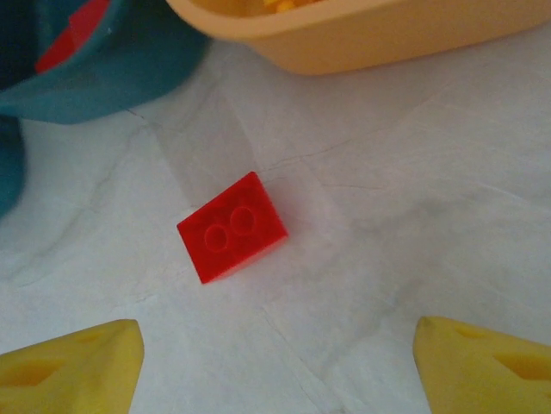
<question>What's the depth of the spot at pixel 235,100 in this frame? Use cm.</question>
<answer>17.8 centimeters</answer>
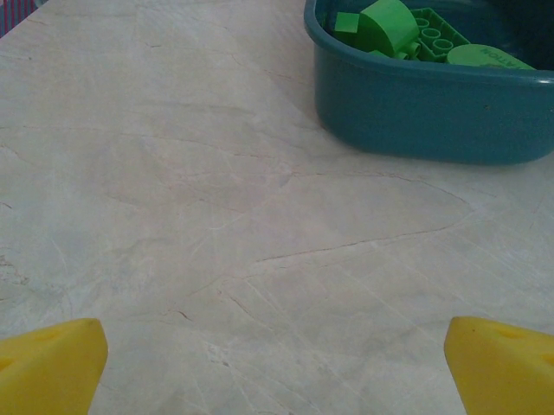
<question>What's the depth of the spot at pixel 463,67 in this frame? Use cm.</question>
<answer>14.4 centimeters</answer>
